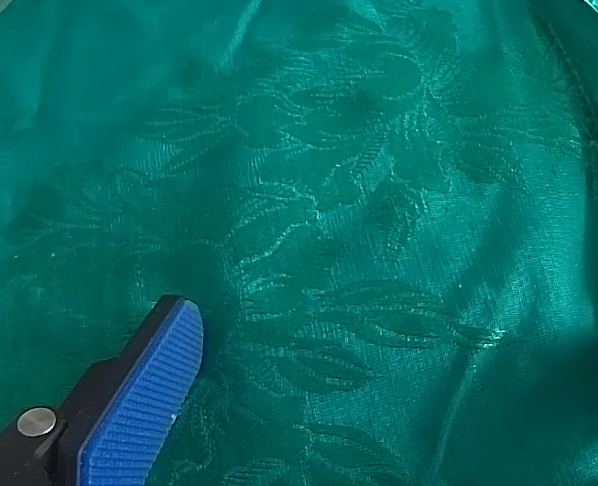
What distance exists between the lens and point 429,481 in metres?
0.10

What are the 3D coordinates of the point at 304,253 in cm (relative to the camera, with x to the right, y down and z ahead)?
(0.1, 0.3, 13.2)

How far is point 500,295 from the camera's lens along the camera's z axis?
4.65 inches

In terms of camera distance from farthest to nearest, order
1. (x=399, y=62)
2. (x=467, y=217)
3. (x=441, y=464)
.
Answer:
1. (x=399, y=62)
2. (x=467, y=217)
3. (x=441, y=464)

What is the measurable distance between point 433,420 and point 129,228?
0.287 feet

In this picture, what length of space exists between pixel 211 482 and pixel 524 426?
0.06 meters

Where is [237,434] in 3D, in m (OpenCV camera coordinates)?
(-0.014, 0.040, 0.114)

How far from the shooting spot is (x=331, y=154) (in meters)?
0.14

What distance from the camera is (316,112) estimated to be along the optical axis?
0.499 feet

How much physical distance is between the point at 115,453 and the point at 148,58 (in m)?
0.13

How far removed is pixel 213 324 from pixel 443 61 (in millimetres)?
97

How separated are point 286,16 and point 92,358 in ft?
0.39

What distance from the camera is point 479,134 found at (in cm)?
14.0

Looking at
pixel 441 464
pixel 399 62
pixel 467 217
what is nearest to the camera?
pixel 441 464

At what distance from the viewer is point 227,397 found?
4.65 inches

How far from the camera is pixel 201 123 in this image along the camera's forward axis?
0.16m

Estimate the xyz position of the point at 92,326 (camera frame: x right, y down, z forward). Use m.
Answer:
(-0.051, 0.021, 0.131)

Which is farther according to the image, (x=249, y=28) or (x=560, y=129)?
(x=249, y=28)

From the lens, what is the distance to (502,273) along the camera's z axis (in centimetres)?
12.1

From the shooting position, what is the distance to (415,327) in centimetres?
11.9

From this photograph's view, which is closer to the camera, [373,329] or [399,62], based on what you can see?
[373,329]

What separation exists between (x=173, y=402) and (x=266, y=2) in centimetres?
13.4

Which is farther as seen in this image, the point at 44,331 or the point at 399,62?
the point at 399,62
